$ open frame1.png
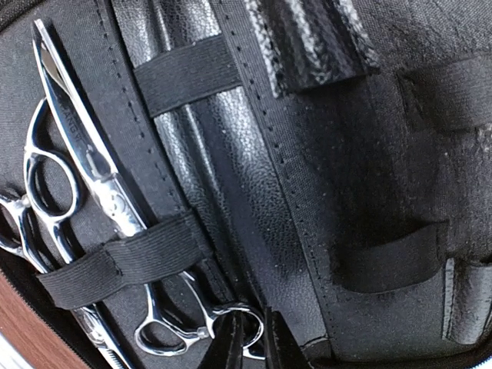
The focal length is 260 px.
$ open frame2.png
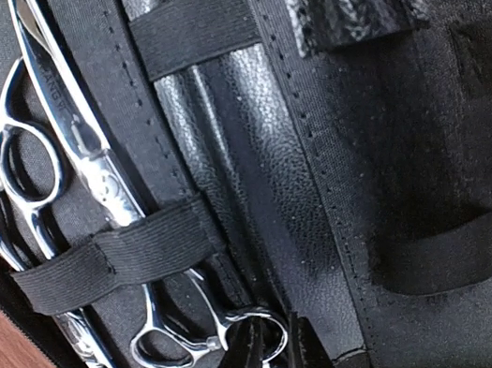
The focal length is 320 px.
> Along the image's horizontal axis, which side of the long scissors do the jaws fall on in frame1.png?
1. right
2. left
1.
